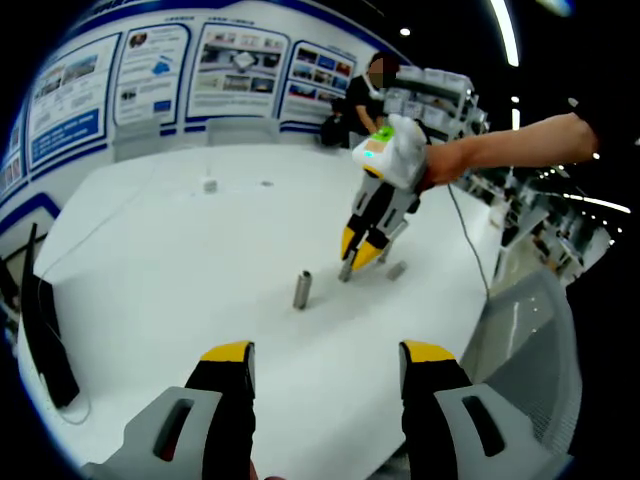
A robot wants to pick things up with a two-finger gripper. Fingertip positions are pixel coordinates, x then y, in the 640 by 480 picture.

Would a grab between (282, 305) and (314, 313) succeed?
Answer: No

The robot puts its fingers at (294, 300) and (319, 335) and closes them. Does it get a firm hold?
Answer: No

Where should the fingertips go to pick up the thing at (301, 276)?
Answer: [[286, 289], [317, 295]]

